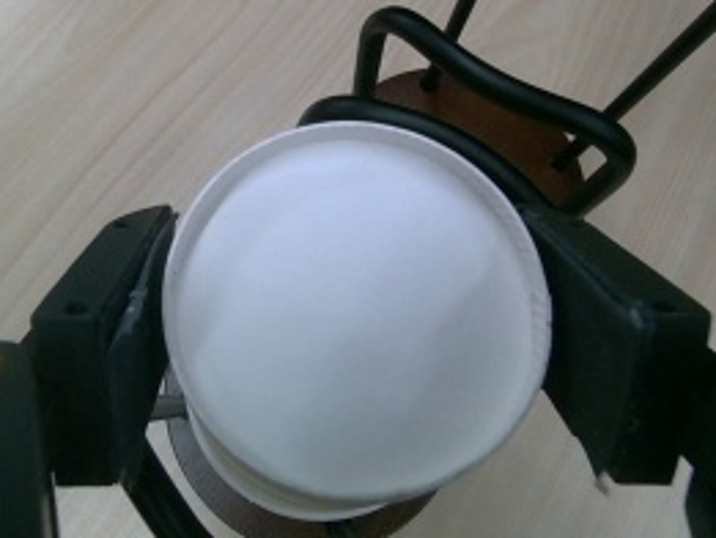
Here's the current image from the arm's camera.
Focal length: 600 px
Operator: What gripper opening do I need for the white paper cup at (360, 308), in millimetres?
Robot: approximately 49 millimetres
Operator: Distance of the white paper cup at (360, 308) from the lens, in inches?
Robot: approximately 2.9 inches
